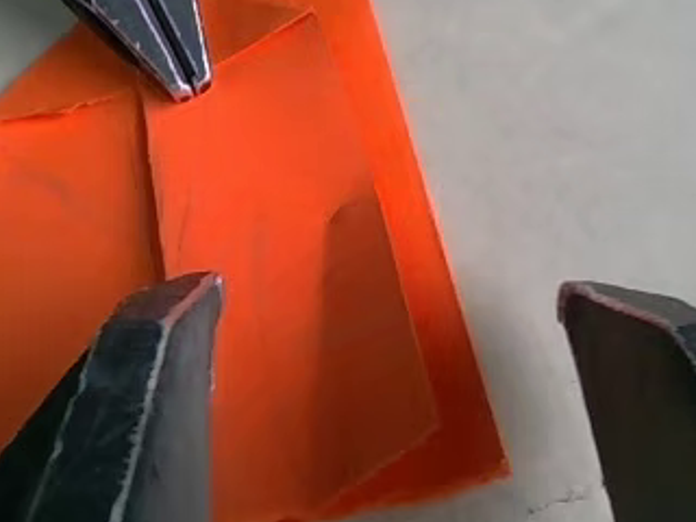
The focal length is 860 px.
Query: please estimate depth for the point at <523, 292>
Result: 12.0 centimeters
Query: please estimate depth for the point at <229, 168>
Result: 13.3 centimeters
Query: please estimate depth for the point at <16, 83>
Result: 14.9 centimeters
